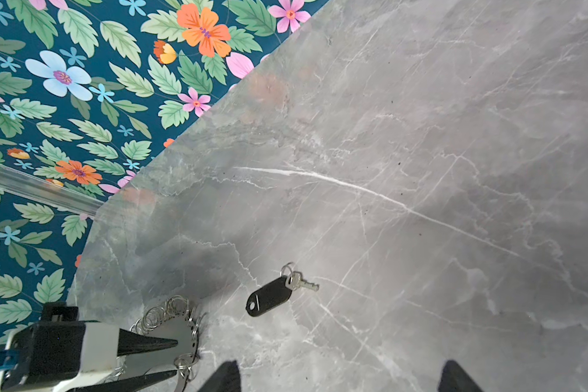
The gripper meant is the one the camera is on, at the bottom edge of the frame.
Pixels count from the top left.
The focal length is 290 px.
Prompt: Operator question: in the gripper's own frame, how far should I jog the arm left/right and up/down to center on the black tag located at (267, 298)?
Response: 0.059 m left, then 0.099 m down

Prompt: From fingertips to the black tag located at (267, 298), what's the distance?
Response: 0.181 m

